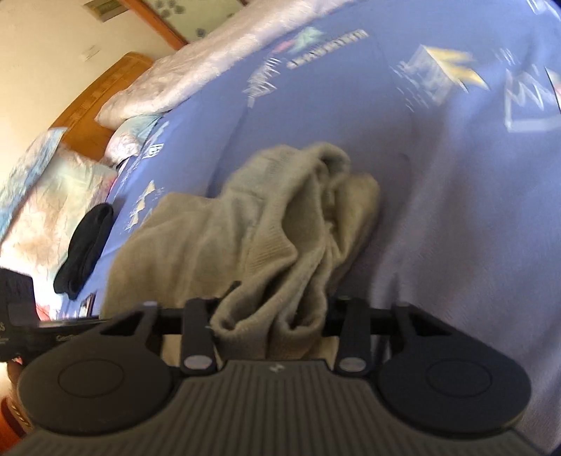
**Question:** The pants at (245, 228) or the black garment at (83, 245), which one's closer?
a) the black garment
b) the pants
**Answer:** b

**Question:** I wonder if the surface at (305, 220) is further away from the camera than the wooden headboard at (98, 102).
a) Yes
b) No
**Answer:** b

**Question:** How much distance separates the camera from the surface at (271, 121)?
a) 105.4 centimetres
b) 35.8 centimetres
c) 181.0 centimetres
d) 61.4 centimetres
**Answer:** b

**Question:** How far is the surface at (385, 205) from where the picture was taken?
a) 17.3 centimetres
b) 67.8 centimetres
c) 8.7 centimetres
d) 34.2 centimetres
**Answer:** a

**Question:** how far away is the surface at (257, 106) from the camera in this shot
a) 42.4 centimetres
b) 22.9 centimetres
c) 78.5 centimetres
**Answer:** a

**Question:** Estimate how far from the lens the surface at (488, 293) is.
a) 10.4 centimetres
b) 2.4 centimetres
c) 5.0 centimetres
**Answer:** a

